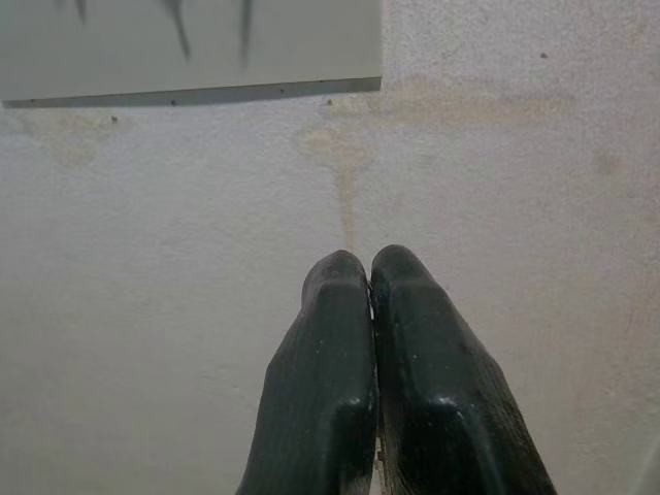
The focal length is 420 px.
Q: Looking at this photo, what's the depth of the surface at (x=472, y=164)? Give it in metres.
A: 0.291 metres.
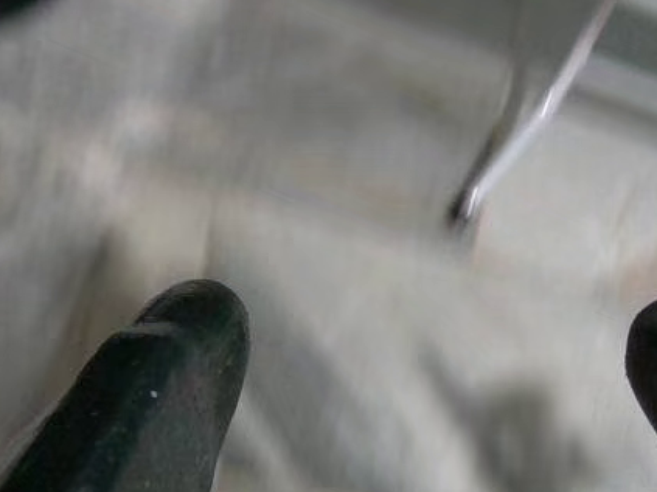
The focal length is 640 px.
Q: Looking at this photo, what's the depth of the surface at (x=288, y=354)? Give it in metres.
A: 0.713 metres.
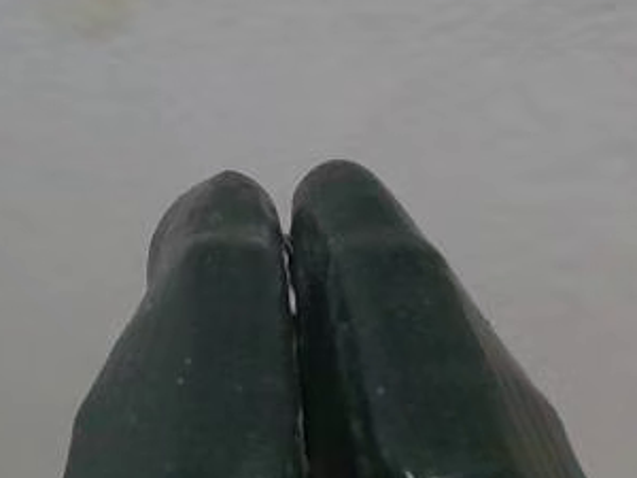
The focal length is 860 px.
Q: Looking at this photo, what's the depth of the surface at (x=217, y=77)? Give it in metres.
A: 0.279 metres.
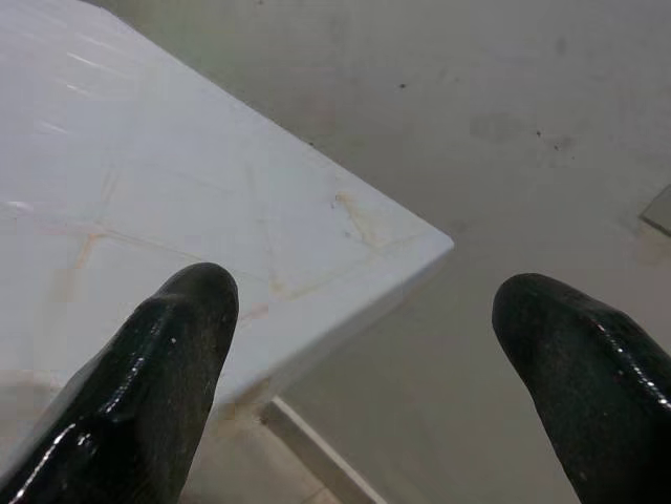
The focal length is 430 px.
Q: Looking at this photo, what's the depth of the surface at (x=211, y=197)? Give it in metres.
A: 0.345 metres.
